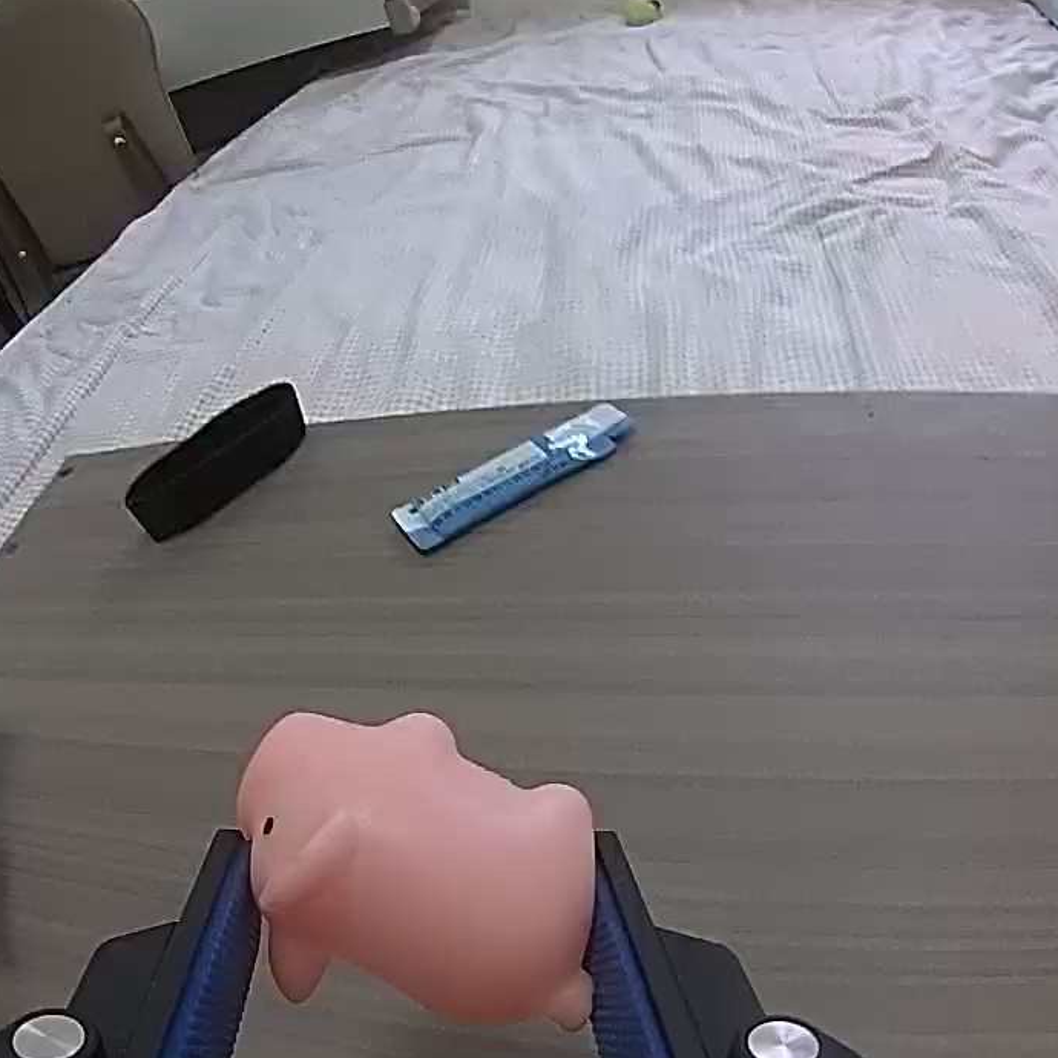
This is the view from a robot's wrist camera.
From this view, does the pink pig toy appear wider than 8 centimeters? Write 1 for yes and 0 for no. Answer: 0
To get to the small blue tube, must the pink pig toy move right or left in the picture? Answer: right
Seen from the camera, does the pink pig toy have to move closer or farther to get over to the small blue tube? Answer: farther
